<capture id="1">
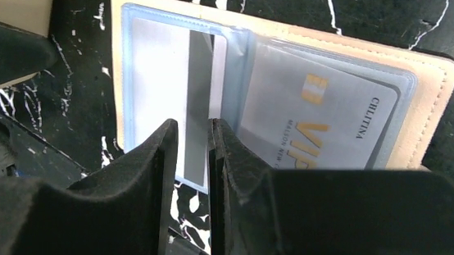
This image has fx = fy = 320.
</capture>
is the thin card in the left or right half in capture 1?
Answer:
right
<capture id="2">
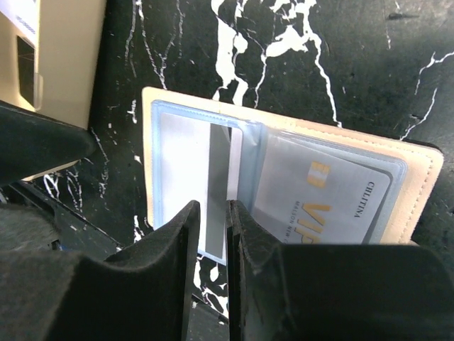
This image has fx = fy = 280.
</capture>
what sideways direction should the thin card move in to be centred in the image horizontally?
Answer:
left
